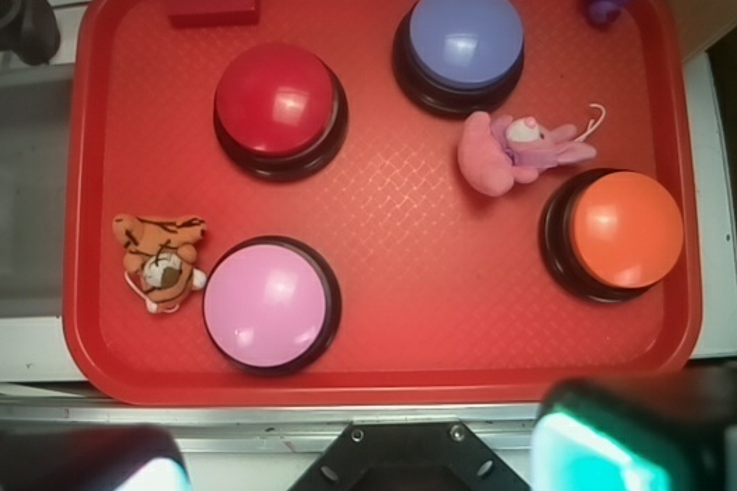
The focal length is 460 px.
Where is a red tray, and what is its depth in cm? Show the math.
Position in the image: (456, 315)
Endpoints: (69, 181), (691, 174)
Size in the image = sqrt((691 - 69)^2 + (181 - 174)^2) = 622 px
Real size: about 41.0 cm
Depth = focal length * real size / size in the image = 460 * 41.0 / 622 = 30.3 cm
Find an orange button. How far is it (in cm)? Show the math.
Position in the image: (628, 218)
Endpoints: (627, 172), (627, 287)
Size in the image = 287 - 172 = 115 px
Real size: about 7.0 cm
Depth = focal length * real size / size in the image = 460 * 7.0 / 115 = 28.0 cm
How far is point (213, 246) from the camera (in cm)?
30.1
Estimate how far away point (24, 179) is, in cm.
30.2
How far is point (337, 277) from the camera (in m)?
0.302
